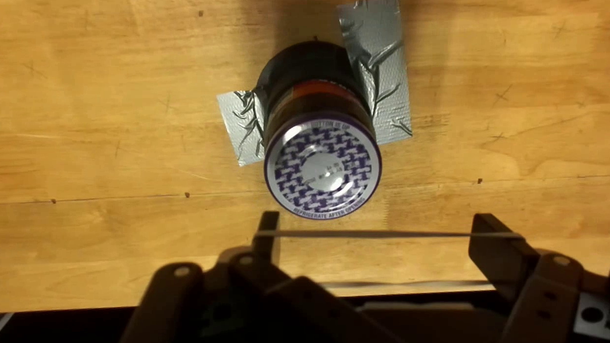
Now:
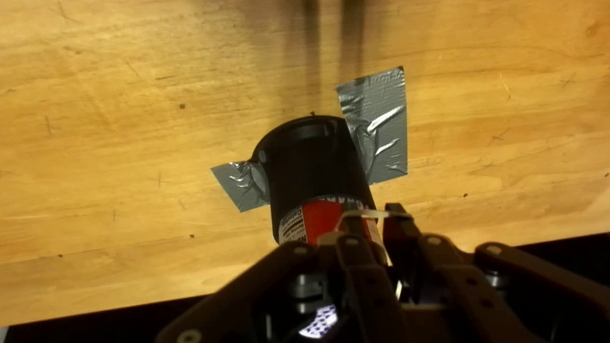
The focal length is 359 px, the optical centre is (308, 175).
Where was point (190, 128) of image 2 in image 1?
[203, 39]
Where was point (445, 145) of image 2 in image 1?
[447, 100]
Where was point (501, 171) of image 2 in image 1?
[513, 150]
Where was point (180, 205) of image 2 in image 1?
[182, 145]
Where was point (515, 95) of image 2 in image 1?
[510, 39]
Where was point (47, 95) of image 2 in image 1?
out of view
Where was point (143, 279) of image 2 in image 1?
[128, 260]
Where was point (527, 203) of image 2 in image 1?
[552, 209]
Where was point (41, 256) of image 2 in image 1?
[37, 199]
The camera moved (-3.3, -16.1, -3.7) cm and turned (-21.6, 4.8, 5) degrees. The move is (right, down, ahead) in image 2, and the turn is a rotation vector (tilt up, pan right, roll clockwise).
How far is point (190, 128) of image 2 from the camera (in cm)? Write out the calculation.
Match in image 1: (203, 39)
Lens distortion: small
Corrected for the turn = (203, 39) rotated by (21.6, -4.8, -5) degrees = (114, -146)
Disparity in y = -146 − 128 = -274 px
Pixels from centre = -146 − 175 = -321 px
Depth = (focal length × move down − pixels from centre × move ahead) ÷ disparity = (359 × (-16.1) − (-321) × (-3.7)) ÷ (-274) = (-5779.9 − 1187.7) ÷ (-274) = -6967.6 ÷ (-274) = 25.4 cm
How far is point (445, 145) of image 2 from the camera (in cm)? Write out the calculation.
Match in image 1: (447, 100)
Lens distortion: small
Corrected for the turn = (447, 100) rotated by (21.6, -4.8, -5) degrees = (420, -70)
Disparity in y = -70 − 145 = -215 px
Pixels from centre = -70 − 175 = -245 px
Depth = (focal length × move down − pixels from centre × move ahead) ÷ disparity = (359 × (-16.1) − (-245) × (-3.7)) ÷ (-215) = (-5779.9 − 906.5) ÷ (-215) = -6686.4 ÷ (-215) = 31.1 cm
